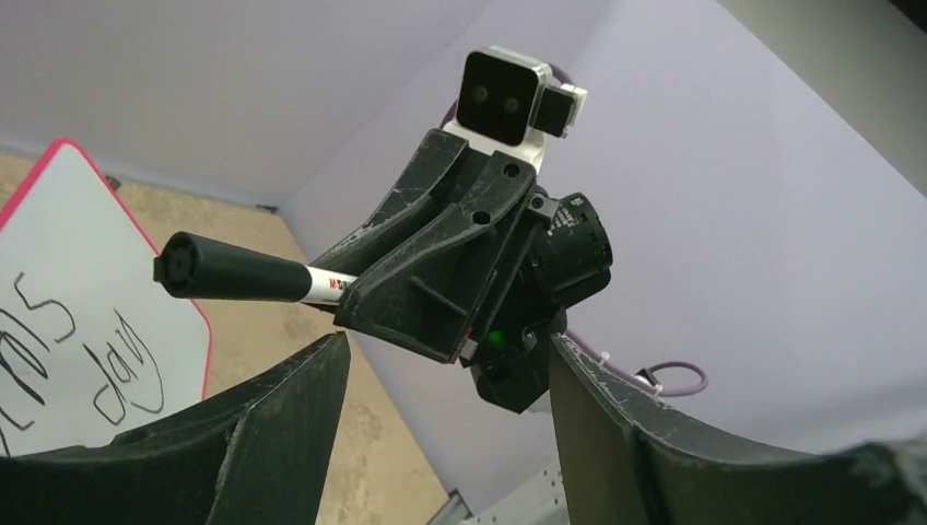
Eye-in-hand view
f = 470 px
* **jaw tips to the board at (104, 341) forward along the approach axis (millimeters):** 144
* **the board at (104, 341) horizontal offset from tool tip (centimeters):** 31.6 to the left
